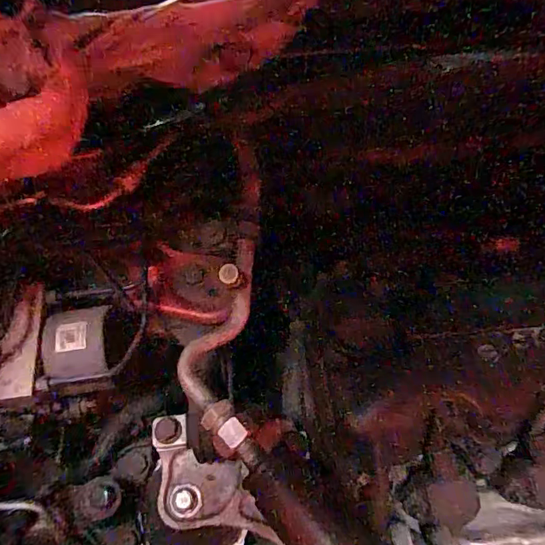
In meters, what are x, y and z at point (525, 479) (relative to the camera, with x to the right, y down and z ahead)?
(0.226, 0.185, 0.422)

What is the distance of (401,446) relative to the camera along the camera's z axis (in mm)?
434

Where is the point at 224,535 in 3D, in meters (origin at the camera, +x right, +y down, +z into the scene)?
(-0.045, 0.248, 0.451)

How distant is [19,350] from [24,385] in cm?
2.7

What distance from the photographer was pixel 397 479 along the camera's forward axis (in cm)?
42.3

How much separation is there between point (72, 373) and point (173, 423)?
0.371 ft

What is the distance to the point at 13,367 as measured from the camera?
348mm

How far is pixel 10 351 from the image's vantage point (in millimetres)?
351

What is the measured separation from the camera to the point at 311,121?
423mm

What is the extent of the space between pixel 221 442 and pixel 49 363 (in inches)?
5.60

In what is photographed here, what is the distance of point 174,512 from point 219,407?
0.16 m

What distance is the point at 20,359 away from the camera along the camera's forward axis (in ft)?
1.15

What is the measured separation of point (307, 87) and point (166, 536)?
42.7 centimetres

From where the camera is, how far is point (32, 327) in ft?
1.19

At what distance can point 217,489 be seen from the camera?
434 millimetres

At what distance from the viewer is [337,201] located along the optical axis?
454 millimetres

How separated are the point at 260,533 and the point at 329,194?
31.0 cm

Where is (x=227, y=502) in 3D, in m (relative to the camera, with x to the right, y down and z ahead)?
(-0.040, 0.205, 0.427)
